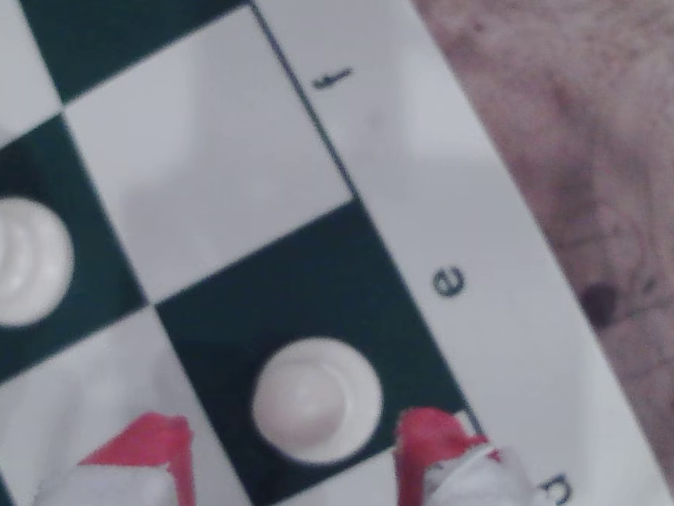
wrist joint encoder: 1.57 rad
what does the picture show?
A close overhead view of the edge of a green and white chessboard with two white pieces and red-tipped gripper fingers at the bottom.
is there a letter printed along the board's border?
Yes, there are letters such as e and f on the border.
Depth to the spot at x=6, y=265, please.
13.7 cm.
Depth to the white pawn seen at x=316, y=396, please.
12.8 cm.
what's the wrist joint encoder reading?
The wrist joint encoder reads 1.57 rad.
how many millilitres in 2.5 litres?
2500 millilitres
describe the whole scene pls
A chessboard with dark green and white squares sits at an angle, with a white lettered border on its right side. Two round white pieces stand on dark squares, one cut off by the left edge, and two gripper fingers with red tips reach in from the bottom. A mottled brownish-pink surface shows past the board.
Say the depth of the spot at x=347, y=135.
14.8 cm.
